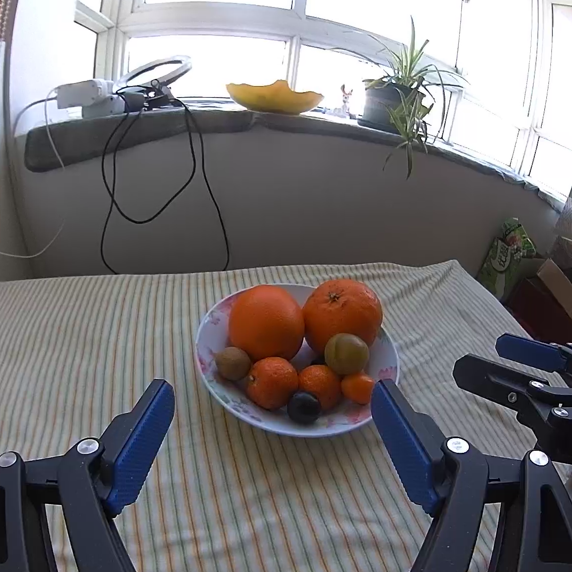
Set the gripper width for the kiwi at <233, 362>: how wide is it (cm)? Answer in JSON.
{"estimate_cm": 2.6}
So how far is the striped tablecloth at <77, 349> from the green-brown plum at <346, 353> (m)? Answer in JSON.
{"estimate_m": 0.252}
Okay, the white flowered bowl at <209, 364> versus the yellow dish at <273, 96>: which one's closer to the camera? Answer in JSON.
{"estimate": "white flowered bowl"}
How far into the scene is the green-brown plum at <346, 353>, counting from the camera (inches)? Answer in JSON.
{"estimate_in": 8.8}
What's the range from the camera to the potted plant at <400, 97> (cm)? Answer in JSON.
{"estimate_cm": 43.7}
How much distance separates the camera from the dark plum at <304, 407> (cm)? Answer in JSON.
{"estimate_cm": 20.2}
